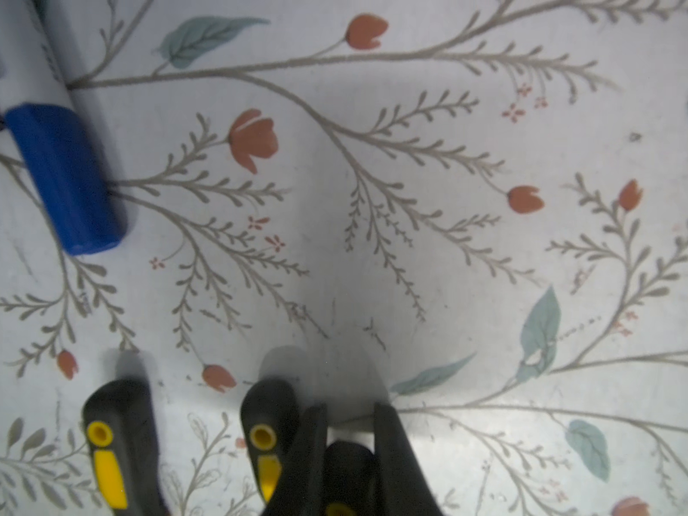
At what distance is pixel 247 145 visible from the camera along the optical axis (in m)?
0.085

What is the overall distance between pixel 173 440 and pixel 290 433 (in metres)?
0.047

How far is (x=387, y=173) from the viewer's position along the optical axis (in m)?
0.082

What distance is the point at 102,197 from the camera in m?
0.085

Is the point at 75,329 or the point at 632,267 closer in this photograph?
the point at 632,267

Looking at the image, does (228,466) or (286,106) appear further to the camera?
(228,466)

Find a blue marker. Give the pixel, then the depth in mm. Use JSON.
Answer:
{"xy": [64, 179], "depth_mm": 79}

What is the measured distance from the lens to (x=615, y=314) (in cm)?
8.3

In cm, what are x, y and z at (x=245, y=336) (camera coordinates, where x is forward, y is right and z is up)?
(9.5, -3.2, -2.4)

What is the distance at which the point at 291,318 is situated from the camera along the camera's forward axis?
93 millimetres

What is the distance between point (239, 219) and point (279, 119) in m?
0.030

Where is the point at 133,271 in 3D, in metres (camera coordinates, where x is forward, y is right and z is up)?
(0.095, -0.069, -0.004)

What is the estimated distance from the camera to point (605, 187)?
7.7 cm

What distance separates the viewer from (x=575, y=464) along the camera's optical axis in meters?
0.091

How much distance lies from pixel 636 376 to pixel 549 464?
0.037m

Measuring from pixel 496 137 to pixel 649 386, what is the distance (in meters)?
0.083

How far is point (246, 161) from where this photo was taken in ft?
0.281
